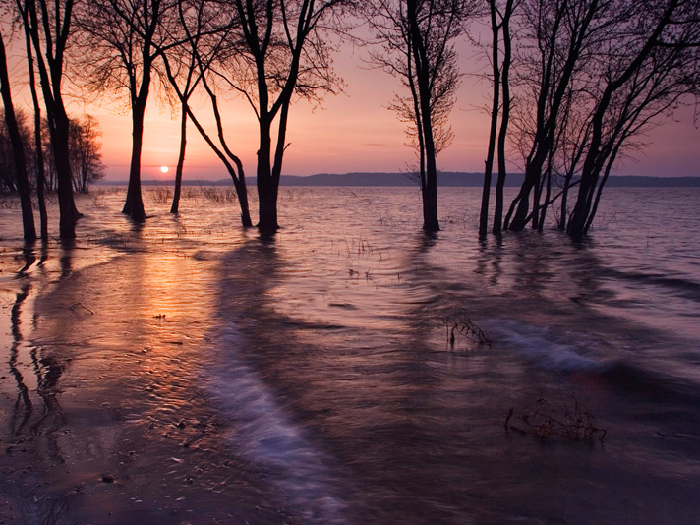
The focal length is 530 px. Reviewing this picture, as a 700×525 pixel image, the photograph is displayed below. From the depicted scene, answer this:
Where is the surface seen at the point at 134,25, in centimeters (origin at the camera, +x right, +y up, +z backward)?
(-869, 957, -2161)

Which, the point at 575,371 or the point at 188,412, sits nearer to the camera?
the point at 188,412

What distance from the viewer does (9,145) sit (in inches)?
2484

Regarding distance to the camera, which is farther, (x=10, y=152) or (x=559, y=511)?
(x=10, y=152)

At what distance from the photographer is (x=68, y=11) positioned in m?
16.3

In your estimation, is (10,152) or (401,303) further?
(10,152)

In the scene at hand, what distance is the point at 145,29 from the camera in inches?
878

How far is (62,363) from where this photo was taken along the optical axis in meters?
5.74

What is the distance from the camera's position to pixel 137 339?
22.1 ft

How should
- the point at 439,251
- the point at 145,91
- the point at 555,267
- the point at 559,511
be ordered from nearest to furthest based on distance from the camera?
the point at 559,511 → the point at 555,267 → the point at 439,251 → the point at 145,91

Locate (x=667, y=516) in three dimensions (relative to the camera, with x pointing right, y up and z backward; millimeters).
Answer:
(1932, -1548, -3168)

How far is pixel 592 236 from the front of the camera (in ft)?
82.1

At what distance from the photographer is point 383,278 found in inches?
474

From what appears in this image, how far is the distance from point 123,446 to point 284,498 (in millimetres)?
1379

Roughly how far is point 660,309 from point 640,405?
5419 millimetres

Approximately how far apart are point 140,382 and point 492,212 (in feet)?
195

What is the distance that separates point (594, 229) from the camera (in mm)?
29521

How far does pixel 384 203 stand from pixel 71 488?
68707 millimetres

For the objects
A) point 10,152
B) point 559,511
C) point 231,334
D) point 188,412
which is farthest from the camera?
point 10,152

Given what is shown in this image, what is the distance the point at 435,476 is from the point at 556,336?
442 cm

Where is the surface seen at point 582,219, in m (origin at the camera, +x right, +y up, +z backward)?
(9.84, 1.81, -22.12)

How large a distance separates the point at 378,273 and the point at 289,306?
4073 mm

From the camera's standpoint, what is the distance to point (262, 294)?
33.0 feet
